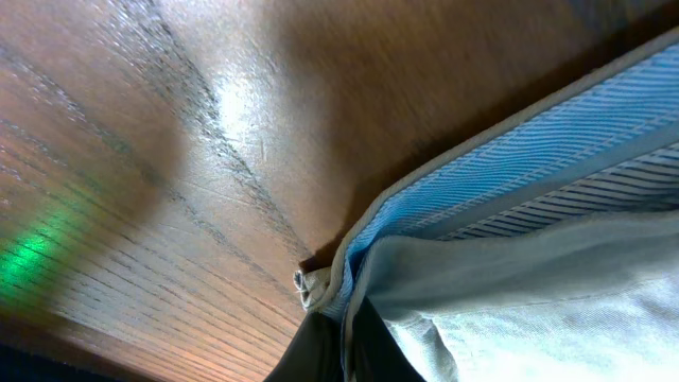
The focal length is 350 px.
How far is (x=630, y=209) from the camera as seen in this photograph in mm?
71

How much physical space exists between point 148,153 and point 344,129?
38 millimetres

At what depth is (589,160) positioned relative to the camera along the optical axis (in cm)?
6.4

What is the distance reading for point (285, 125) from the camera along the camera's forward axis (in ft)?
0.199

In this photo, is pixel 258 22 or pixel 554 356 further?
pixel 554 356

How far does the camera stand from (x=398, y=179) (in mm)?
69

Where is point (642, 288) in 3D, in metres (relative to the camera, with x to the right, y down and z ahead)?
(0.074, 0.024, 0.084)

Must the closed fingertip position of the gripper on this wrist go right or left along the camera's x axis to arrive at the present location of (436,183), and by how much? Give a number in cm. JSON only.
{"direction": "right", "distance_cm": 1.9}

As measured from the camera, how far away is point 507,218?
0.245ft

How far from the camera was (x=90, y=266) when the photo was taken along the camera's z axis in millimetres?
92

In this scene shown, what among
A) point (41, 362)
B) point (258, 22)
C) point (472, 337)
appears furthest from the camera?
point (41, 362)

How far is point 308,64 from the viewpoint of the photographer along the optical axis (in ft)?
0.174

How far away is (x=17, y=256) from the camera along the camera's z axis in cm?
8.9

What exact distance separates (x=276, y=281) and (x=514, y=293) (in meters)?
0.064

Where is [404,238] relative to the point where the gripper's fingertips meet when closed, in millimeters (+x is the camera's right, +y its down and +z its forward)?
(15, -23, -16)

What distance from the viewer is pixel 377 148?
0.209 ft

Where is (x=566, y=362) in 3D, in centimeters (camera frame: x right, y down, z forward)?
(7.5, 5.7, 11.4)

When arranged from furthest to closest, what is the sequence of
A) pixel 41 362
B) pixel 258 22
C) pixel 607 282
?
pixel 41 362 > pixel 607 282 > pixel 258 22

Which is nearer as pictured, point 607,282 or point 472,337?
point 607,282

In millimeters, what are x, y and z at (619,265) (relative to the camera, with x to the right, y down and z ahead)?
(65, 17, 80)

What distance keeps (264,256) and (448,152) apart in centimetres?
5.2

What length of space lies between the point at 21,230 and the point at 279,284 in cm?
6.3

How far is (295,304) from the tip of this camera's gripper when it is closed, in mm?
16

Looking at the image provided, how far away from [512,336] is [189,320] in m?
0.103

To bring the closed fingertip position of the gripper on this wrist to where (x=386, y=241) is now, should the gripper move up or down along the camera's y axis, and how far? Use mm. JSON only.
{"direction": "up", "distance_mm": 22}

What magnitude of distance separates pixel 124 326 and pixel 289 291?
6.4 cm

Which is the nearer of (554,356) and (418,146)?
(418,146)
